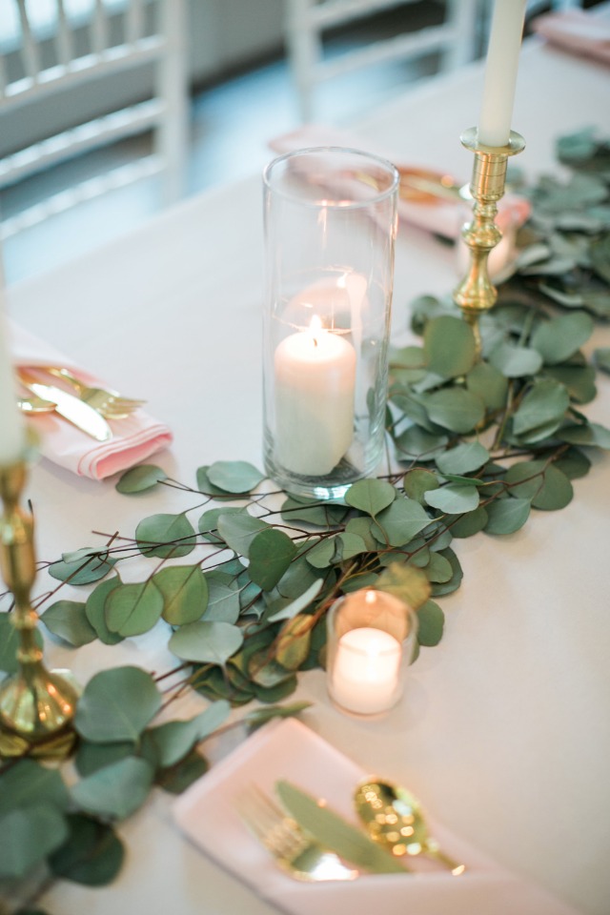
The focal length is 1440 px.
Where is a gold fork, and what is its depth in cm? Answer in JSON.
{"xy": [95, 394], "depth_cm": 115.0}
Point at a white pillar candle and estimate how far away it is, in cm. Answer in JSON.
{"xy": [314, 399], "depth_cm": 105.2}
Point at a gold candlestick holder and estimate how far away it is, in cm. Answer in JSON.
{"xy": [483, 226], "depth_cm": 114.4}
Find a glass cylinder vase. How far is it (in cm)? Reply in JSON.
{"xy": [326, 315], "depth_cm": 106.4}
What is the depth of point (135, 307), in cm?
130.2
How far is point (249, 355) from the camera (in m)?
1.252
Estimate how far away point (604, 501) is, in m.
1.115
